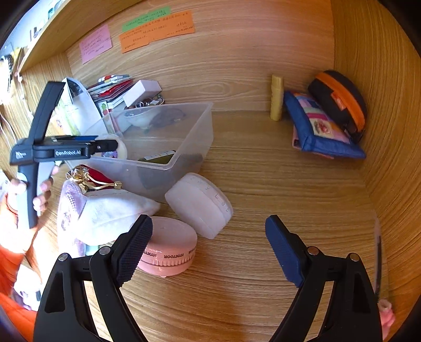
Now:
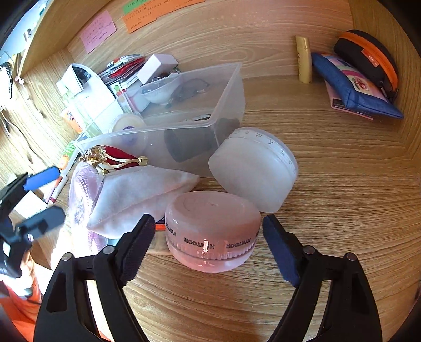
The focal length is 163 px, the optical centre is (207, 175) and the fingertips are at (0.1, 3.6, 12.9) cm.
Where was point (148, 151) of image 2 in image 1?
[123, 176]
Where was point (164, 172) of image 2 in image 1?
[133, 197]
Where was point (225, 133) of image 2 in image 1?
[187, 167]
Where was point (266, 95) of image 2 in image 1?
[233, 131]
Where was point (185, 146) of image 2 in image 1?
[151, 178]
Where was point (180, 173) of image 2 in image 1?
[145, 200]
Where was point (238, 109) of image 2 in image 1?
[203, 145]
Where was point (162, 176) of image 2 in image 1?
[131, 201]
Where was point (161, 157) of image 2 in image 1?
[133, 183]
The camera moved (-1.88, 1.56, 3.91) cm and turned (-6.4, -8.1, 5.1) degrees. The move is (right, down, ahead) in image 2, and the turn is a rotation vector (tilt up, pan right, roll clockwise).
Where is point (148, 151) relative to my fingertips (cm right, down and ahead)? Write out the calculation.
In image 1: (123, 176)
Lens distortion: too large to triangulate
Depth ≈ 16.2 cm
Right of the camera ≈ -6.3 cm
Down from the camera ≈ -2.5 cm
From the fingertips = (right, down, depth) − fingertips = (-6.3, -2.5, 16.2) − (0.1, 3.6, 12.9) = (-6.4, -6.1, 3.3) cm
Is that point where the fingertips would close? no
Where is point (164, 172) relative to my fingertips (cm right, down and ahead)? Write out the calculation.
In image 1: (133, 197)
Lens distortion: too large to triangulate
Depth ≈ 14.3 cm
Right of the camera = (x − centre x) × depth / focal length = (164 − 207) × 14.3 / 163 = -3.8 cm
Down from the camera = (y − centre y) × depth / focal length = (172 − 175) × 14.3 / 163 = -0.3 cm
From the fingertips = (right, down, depth) − fingertips = (-3.8, -0.3, 14.3) − (0.1, 3.6, 12.9) = (-3.9, -3.9, 1.4) cm
Is that point where the fingertips would close? no
